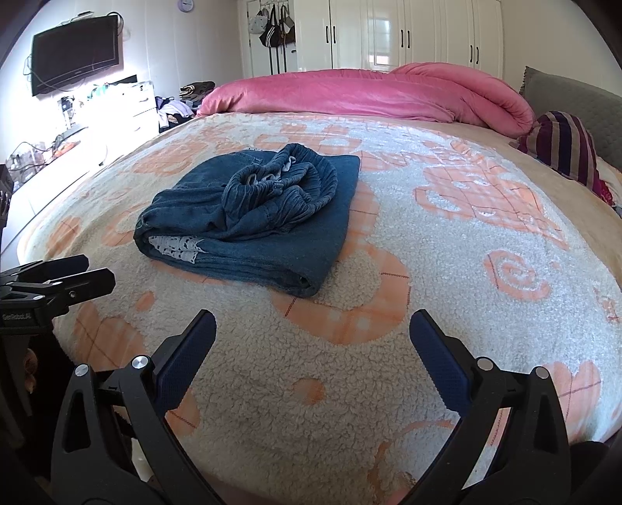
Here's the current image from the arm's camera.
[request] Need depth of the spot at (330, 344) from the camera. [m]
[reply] Roughly 0.131 meters from the viewpoint.
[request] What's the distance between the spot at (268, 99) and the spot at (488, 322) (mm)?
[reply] ~941 millimeters
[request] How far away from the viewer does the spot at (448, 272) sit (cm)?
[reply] 16.4 centimeters from the camera.
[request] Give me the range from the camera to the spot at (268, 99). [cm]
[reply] Depth: 77.4 centimeters.
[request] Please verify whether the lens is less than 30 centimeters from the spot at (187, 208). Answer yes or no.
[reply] Yes.
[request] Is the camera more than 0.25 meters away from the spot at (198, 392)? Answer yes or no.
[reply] No.
